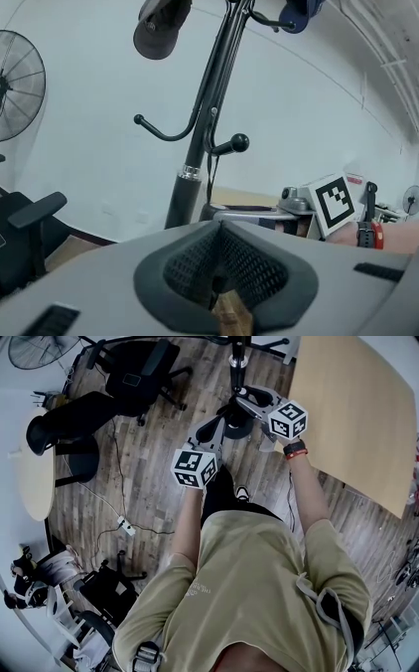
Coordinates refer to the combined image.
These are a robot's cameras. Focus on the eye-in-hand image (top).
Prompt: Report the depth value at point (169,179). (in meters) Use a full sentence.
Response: The z-distance from the camera to point (169,179) is 1.146 m.

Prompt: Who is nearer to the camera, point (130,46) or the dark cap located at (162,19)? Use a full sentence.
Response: Point (130,46) and the dark cap located at (162,19) differ in depth, and the closer of them is the dark cap located at (162,19).

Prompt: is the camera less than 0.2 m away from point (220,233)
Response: Yes.

